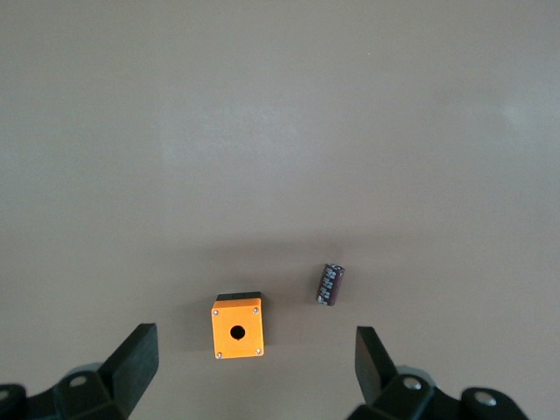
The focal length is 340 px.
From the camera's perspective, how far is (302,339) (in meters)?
0.566

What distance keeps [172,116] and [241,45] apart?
15.2cm

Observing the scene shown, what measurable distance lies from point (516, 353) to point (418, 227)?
0.289 meters

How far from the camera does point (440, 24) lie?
526 mm

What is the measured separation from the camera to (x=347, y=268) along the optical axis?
55.7cm

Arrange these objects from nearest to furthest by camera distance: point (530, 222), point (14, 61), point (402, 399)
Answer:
point (402, 399)
point (14, 61)
point (530, 222)

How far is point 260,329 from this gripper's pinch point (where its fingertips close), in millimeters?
353

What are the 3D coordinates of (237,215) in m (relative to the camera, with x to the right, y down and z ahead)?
(-0.071, 0.007, 0.542)

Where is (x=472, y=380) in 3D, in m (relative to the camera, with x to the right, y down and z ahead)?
(0.333, 0.295, 0.585)

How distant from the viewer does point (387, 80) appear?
1.742 ft

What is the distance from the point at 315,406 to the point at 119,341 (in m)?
0.348

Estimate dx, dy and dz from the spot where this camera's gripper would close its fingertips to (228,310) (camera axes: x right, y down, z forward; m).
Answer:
(-0.067, 0.084, 0.329)

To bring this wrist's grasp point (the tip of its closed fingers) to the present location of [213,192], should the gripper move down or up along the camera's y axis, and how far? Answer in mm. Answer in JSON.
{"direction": "up", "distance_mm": 89}

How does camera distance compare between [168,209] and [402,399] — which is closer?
[402,399]

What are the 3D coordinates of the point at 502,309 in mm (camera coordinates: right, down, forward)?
(378, 168, 575)

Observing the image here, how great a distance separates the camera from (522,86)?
541 millimetres

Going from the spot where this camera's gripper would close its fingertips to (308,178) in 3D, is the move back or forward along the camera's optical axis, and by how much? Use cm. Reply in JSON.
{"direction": "forward", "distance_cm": 37.7}

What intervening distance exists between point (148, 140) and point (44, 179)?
17.4 centimetres

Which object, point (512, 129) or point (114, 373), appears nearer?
point (114, 373)

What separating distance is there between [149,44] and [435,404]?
0.573m

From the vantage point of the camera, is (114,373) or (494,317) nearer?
(114,373)

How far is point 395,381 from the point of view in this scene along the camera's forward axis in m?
0.107

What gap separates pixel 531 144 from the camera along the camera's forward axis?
0.550 m

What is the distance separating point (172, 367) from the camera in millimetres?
562

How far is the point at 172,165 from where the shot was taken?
0.530 meters

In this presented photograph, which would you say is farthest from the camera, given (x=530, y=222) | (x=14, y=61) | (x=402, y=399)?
(x=530, y=222)

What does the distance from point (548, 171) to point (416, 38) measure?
1.015ft
